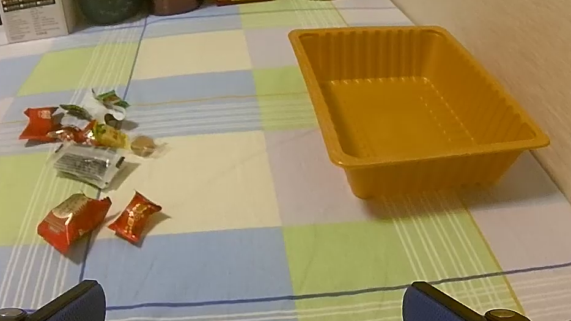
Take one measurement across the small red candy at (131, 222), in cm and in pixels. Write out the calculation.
Physical size ≈ 4.3 cm
Edges: (121, 238), (147, 198)
Size in the image = √((147 - 121)² + (238 - 198)²) = 48 px
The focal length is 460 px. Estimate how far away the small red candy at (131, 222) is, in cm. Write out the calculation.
Depth = focal length × physical size / size in the image = 460 × 4.3 / 48 = 41.2 cm
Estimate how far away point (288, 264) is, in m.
0.365
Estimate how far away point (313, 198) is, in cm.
42.1
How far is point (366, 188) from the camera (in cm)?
39.8
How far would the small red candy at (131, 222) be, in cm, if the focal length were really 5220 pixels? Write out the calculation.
Depth = focal length × physical size / size in the image = 5220 × 4.3 / 48 = 467.6 cm
